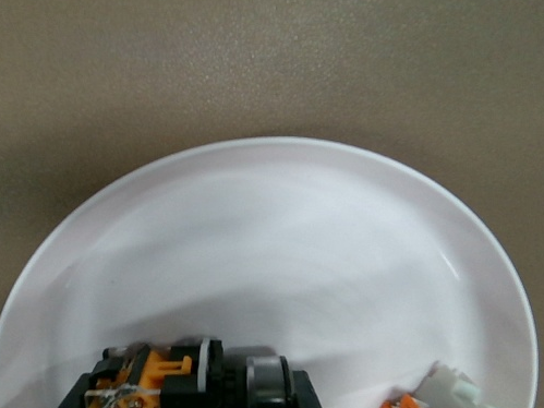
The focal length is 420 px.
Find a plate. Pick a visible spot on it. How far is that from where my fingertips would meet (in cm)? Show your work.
Where the fingertips would meet: at (193, 387), depth ≈ 16.4 cm
Plate: at (317, 251), depth ≈ 14.5 cm
Ahead = object depth - fingertip depth = 14.5 - 16.4 = -1.9 cm
Right of the fingertips ≈ 4.4 cm
Down from the fingertips ≈ -5.4 cm
Total distance = √(ahead² + right² + down²) = √((-1.9)² + 4.4² + (-5.4)²) = 7.2 cm
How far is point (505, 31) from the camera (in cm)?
13.3
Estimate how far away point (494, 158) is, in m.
0.14
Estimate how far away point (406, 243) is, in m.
0.14
